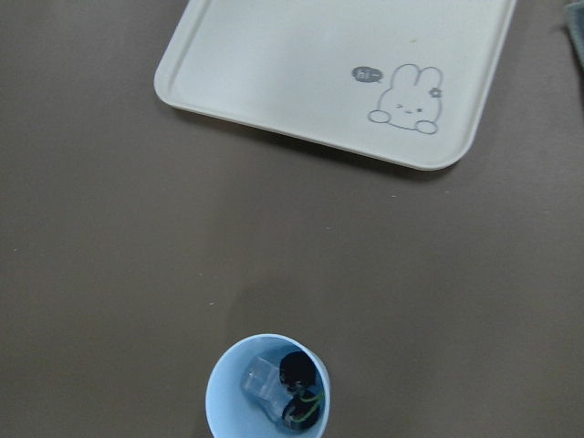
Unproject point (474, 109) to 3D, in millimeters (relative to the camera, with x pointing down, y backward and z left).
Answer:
(-90, -350, -151)

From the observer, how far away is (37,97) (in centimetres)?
46.6

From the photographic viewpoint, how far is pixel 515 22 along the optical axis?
36.8 centimetres

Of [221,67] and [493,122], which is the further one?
[221,67]

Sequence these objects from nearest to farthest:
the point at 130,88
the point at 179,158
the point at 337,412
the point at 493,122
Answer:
the point at 337,412 < the point at 493,122 < the point at 179,158 < the point at 130,88

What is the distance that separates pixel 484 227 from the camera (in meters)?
0.33

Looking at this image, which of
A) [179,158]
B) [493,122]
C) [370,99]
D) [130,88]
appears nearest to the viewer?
[493,122]

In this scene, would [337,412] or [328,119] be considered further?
[328,119]

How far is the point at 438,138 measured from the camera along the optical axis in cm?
35.4

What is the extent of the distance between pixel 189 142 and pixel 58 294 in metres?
0.19

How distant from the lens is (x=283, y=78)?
1.321 feet

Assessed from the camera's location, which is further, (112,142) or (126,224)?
(112,142)

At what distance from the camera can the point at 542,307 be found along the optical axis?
0.31 meters

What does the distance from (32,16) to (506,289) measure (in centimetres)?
58.6

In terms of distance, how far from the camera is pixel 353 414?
316 mm

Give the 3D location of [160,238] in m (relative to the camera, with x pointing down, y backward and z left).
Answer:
(0.019, -0.388, 0.122)

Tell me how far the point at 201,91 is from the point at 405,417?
0.34m

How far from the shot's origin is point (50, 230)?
1.364 feet

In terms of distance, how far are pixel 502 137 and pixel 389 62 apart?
119 millimetres

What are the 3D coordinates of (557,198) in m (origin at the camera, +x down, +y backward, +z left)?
(-0.015, -0.324, -0.204)

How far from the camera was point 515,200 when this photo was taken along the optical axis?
33.1 cm

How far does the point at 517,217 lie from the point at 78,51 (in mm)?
476

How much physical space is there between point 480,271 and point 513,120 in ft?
0.42
